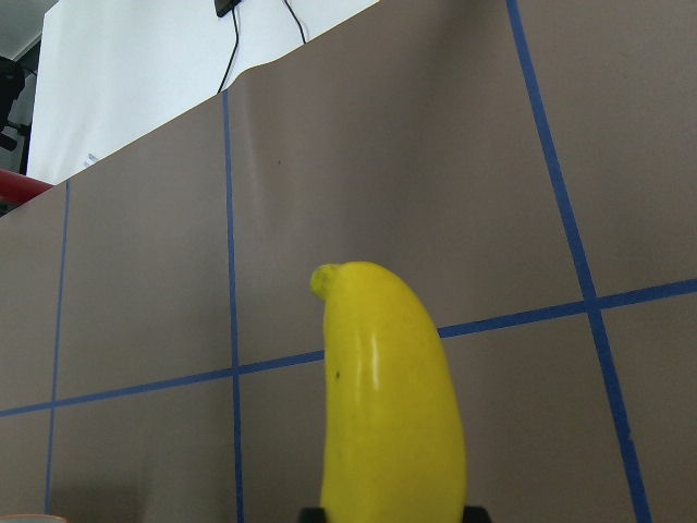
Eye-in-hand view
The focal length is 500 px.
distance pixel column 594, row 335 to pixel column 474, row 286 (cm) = 10.9
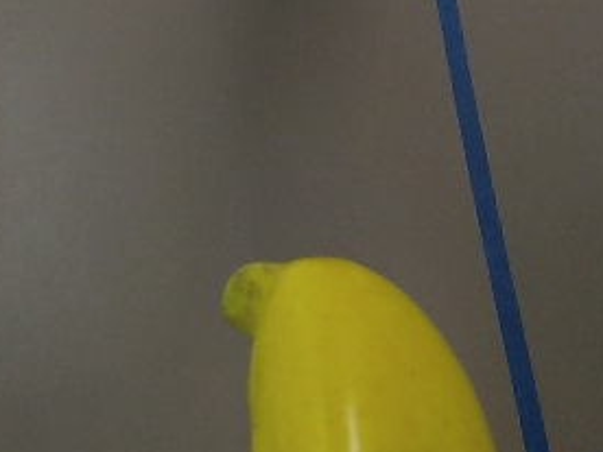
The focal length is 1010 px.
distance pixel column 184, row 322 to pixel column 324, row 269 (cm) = 35.8
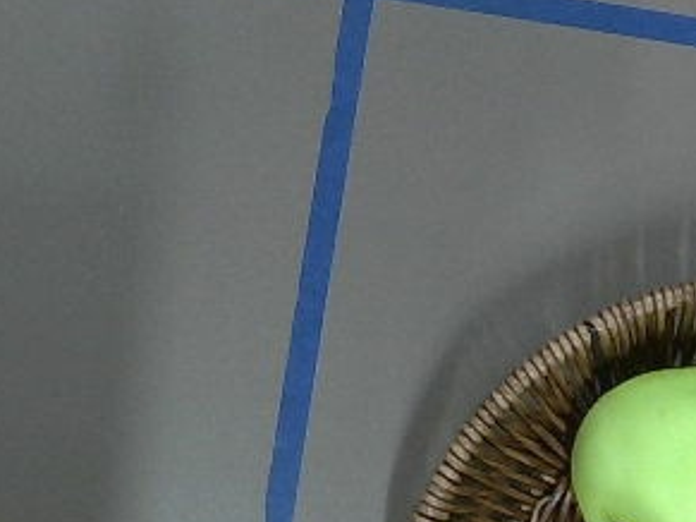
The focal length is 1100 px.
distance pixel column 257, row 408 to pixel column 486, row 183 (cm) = 10.8
